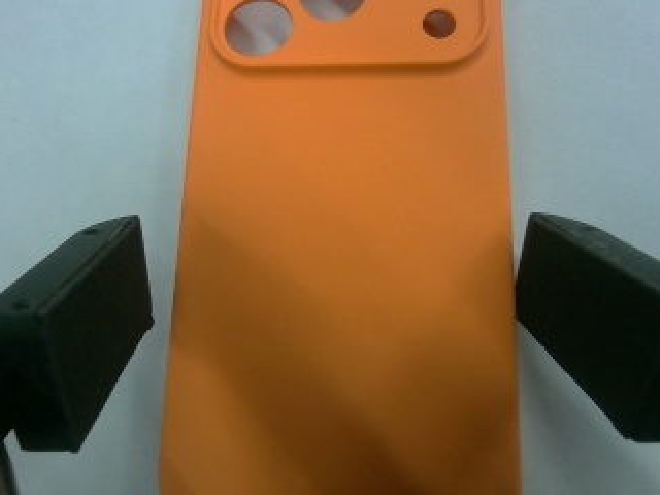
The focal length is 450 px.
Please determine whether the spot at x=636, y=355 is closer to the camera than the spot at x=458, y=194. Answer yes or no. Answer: Yes.
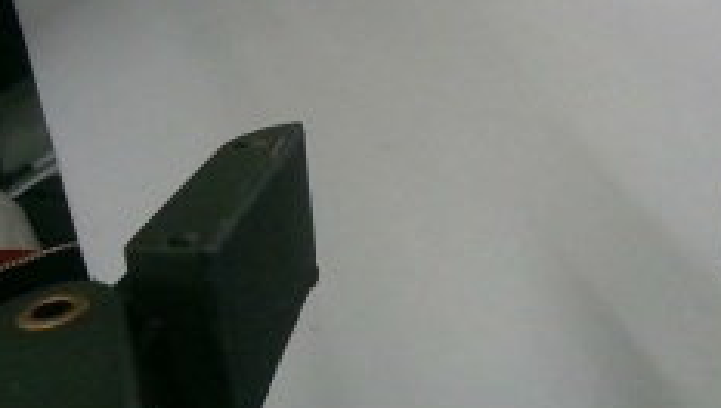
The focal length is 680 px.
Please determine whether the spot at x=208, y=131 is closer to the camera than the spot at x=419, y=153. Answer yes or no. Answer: No.
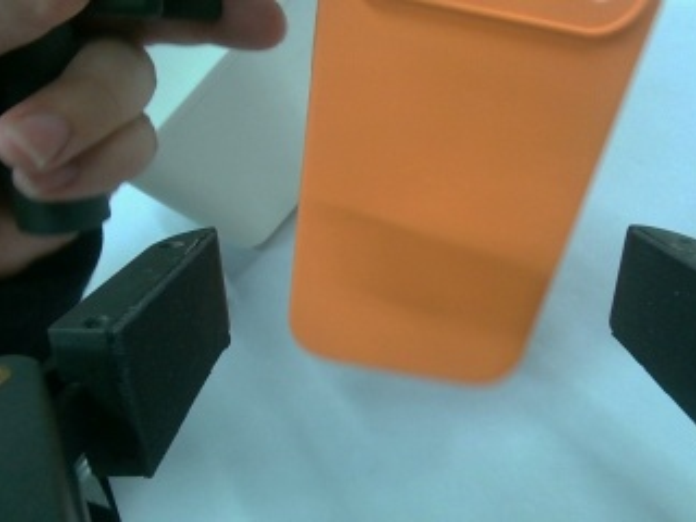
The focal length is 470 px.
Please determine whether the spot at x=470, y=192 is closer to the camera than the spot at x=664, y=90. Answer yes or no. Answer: Yes.
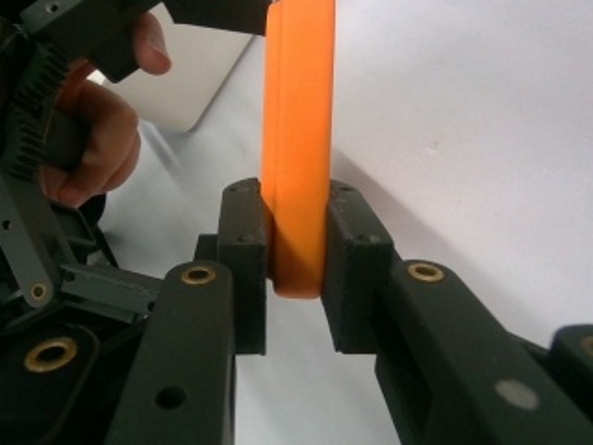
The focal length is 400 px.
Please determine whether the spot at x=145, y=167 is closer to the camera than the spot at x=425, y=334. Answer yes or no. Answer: No.
